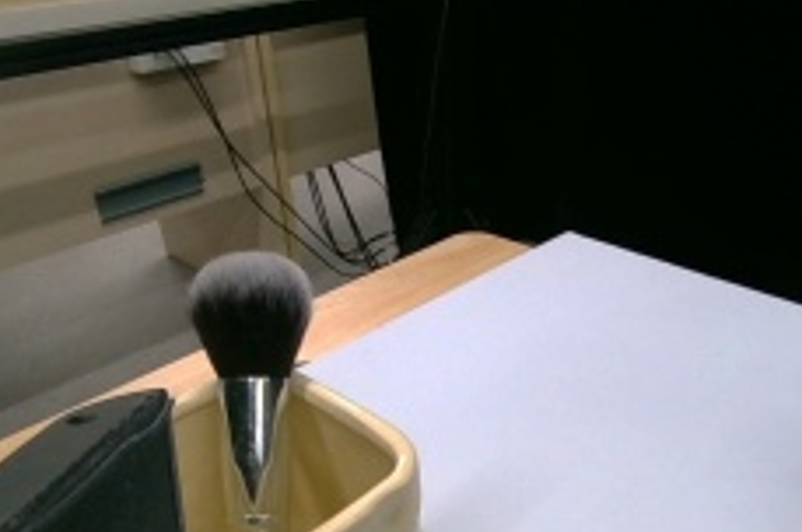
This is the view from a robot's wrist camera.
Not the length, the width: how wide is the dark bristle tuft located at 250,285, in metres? Probably around 0.032 m.
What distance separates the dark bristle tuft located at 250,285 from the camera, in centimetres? About 21.3 cm.
